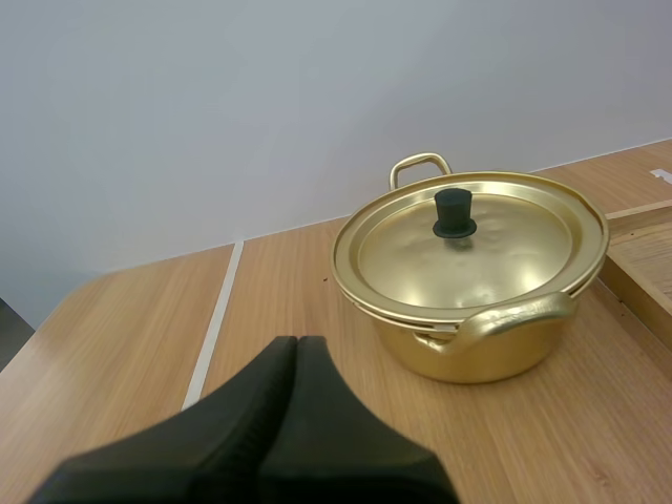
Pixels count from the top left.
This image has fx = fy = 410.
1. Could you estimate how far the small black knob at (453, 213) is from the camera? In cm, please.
Roughly 24.8 cm.
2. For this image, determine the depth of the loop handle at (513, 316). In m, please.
Roughly 0.172 m.
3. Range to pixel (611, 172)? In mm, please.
Roughly 419 mm.
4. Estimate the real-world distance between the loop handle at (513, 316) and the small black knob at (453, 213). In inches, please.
Roughly 3.6 in.
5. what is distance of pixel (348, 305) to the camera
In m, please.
Roughly 0.345 m.
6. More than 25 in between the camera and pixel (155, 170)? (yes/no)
No.
